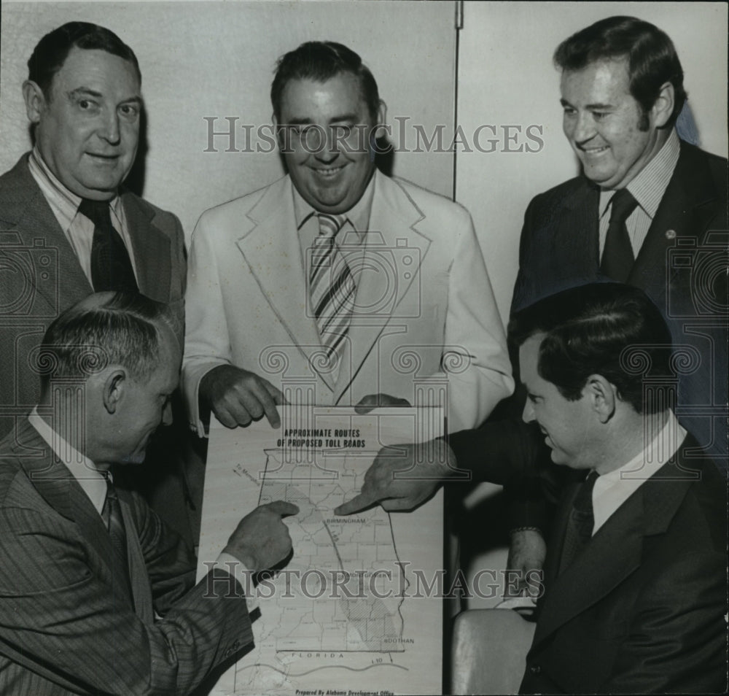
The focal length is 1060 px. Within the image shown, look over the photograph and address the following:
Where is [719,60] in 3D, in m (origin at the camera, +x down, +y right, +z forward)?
(-0.91, 1.12, 3.34)

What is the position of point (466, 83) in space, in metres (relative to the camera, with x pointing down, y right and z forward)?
(-0.83, 0.32, 3.34)

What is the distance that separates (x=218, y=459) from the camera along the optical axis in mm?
3199

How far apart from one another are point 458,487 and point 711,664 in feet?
2.89

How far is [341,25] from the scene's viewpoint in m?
3.31

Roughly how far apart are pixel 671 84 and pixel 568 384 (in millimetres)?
999

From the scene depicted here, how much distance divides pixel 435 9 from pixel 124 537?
6.13ft

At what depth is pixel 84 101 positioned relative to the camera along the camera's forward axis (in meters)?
3.21

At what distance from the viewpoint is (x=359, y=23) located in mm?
3305

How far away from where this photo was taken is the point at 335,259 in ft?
10.8

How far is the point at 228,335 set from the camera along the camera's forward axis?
3283mm

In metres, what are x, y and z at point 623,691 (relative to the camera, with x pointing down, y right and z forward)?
(0.96, 0.73, 2.97)

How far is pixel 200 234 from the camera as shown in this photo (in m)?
3.30

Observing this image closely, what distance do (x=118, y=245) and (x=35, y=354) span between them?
1.38 ft

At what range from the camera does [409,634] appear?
10.1 ft

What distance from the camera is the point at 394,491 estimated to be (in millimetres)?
3152

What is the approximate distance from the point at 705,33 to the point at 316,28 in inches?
48.3

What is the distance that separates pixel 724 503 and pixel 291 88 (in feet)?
5.99
